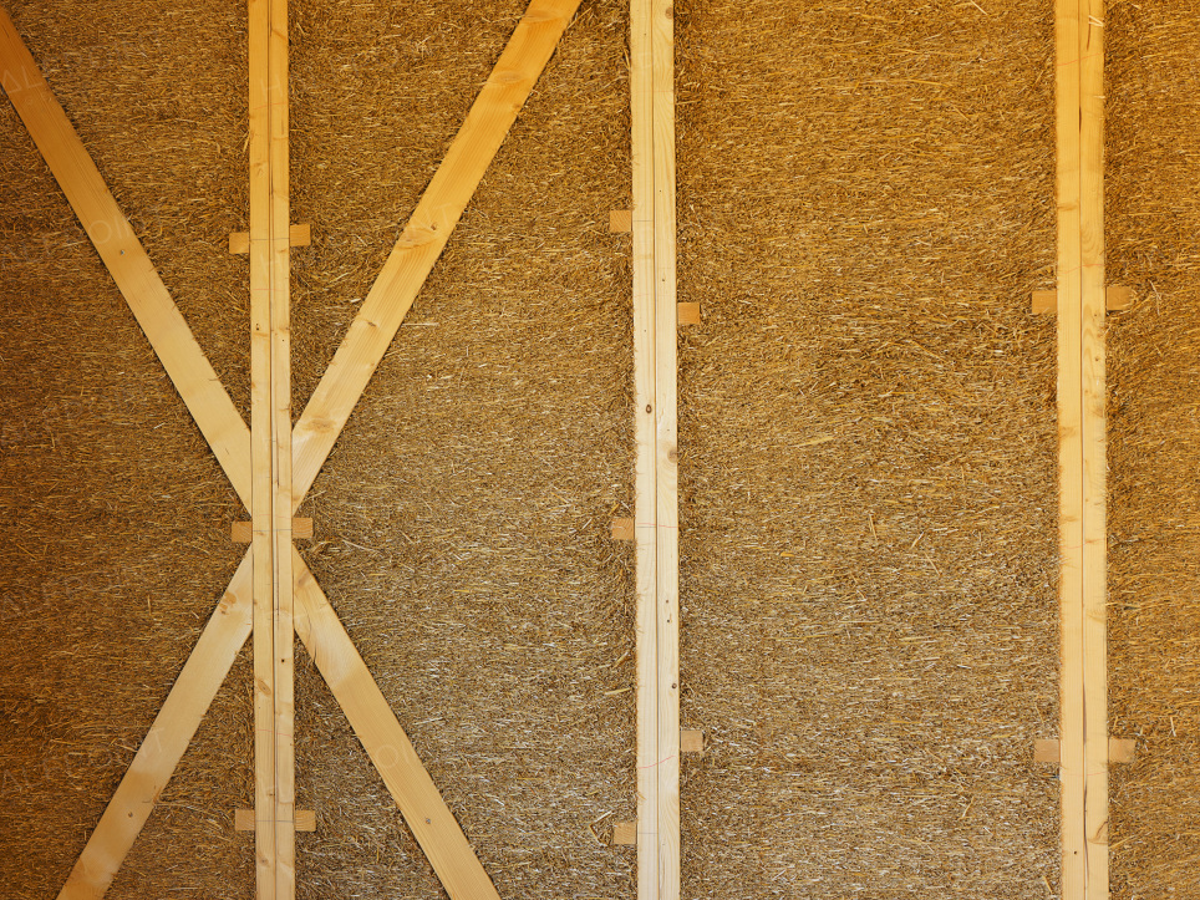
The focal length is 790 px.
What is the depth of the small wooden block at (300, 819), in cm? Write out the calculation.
Opposite edges: (234, 819), (316, 820)
Real size ≈ 22.2 cm
Size in pixels = √((316 − 234)² + (820 − 819)²) = 82 px
Depth = focal length × real size ÷ size in pixels = 790 × 22.2 ÷ 82 = 213.9 cm
